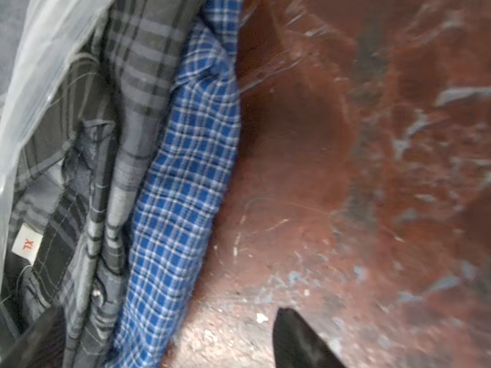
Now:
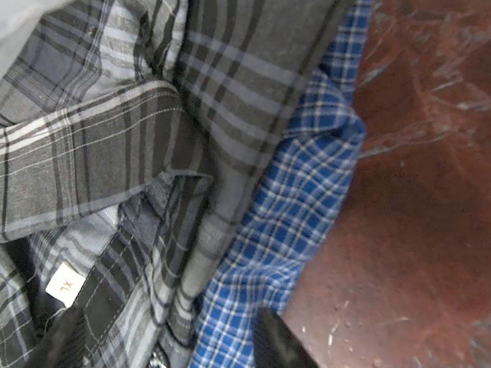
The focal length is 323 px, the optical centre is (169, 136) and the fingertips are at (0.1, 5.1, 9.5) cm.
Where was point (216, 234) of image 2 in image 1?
[126, 168]
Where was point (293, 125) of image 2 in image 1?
[180, 72]
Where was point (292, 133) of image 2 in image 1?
[181, 79]
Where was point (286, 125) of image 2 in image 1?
[172, 71]
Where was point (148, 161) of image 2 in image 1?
[70, 119]
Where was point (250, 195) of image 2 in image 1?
[152, 132]
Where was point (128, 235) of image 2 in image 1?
[73, 192]
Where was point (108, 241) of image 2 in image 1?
[57, 200]
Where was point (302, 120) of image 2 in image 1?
[186, 66]
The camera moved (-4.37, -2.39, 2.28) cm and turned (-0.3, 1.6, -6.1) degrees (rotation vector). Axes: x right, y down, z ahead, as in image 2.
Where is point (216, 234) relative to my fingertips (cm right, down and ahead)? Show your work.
In image 1: (126, 168)
Lens distortion: small
Without the rotation = (126, 168) rotated by (0.3, -1.6, 6.1) degrees = (114, 161)
Parallax in x = 114 - 216 = -102 px
Pixels from centre = 114 - 169 = -55 px
Depth = (focal length * move right - pixels from centre * move ahead) / parallax = (323 * (-4.37) - (-55) * 2.28) / (-102) = (-1411.51 - (-125.4)) / (-102) = -1286.11 / (-102) = 12.6 cm
Right of the camera: about 1.8 cm
Down from the camera: about 3.5 cm
From the fingertips = (right, down, depth) - fingertips = (1.8, 3.5, 12.6) - (0.1, 5.1, 9.5) = (1.7, -1.6, 3.1) cm
Between the fingers? no
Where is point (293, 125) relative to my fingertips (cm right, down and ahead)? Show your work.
In image 1: (180, 72)
Lens distortion: small
Without the rotation = (180, 72) rotated by (0.3, -1.6, 6.1) degrees = (178, 71)
Parallax in x = 178 - 293 = -115 px
Pixels from centre = 178 - 169 = 9 px
Depth = (focal length * move right - pixels from centre * move ahead) / parallax = (323 * (-4.37) - 9 * 2.28) / (-115) = (-1411.51 - 20.52) / (-115) = -1432.03 / (-115) = 12.5 cm
Right of the camera = (x - centre x) * depth / focal length = (293 - 169) * 12.5 / 323 = 4.8 cm
Down from the camera = (y - centre y) * depth / focal length = (125 - 136) * 12.5 / 323 = -0.4 cm
From the fingertips = (right, down, depth) - fingertips = (4.8, -0.4, 12.5) - (0.1, 5.1, 9.5) = (4.7, -5.5, 3.0) cm
Between the fingers? no
